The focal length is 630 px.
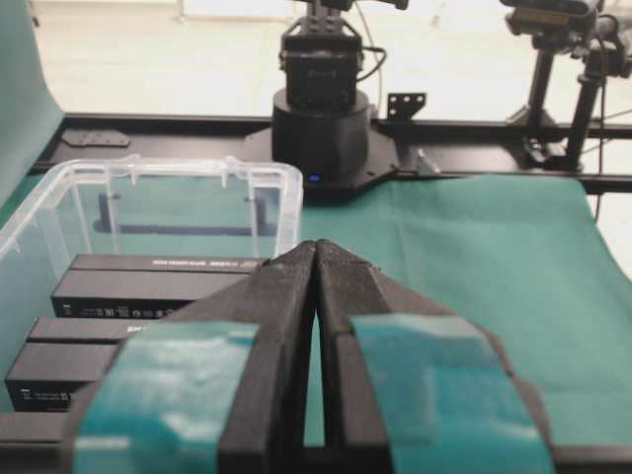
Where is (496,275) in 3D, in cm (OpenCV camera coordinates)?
(3.9, 0.8, 12.8)

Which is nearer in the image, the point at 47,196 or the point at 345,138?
the point at 47,196

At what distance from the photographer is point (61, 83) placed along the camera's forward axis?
95.34 inches

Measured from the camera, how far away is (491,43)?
2.994 meters

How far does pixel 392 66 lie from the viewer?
8.876ft

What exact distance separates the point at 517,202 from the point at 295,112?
0.931 feet

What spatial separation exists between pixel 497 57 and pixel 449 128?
7.082ft

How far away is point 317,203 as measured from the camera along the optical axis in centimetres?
73.3

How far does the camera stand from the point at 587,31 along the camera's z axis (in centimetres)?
55.4

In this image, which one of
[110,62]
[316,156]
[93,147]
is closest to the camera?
[316,156]

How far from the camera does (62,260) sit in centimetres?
48.7

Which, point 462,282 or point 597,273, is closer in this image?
point 462,282

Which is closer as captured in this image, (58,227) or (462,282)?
(462,282)

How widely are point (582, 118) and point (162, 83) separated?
1925 millimetres

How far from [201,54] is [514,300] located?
9.189ft

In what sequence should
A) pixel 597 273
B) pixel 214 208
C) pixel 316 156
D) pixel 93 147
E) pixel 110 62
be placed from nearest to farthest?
pixel 214 208 < pixel 597 273 < pixel 316 156 < pixel 93 147 < pixel 110 62

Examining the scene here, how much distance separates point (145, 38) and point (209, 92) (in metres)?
0.772

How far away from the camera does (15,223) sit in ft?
1.417

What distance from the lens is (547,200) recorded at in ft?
2.441

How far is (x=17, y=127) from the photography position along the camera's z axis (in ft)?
2.475

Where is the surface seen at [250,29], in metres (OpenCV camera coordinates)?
(-0.277, -1.006, 3.095)

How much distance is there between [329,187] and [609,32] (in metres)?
0.382

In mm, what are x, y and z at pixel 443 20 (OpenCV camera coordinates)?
(695, -1080, 3181)
